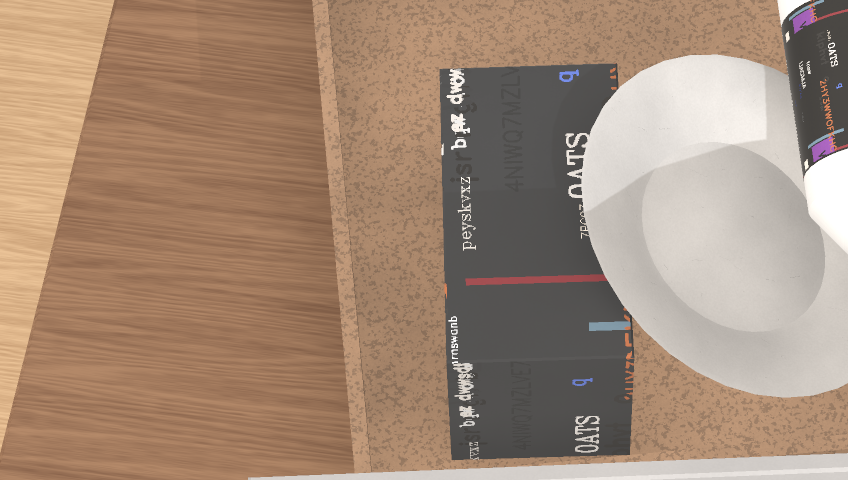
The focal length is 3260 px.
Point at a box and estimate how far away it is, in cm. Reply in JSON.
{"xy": [528, 269], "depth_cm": 120.9}
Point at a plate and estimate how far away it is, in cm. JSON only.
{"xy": [717, 226], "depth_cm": 124.2}
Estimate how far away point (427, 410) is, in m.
1.267
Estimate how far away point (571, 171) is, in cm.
123.1
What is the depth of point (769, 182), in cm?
126.1
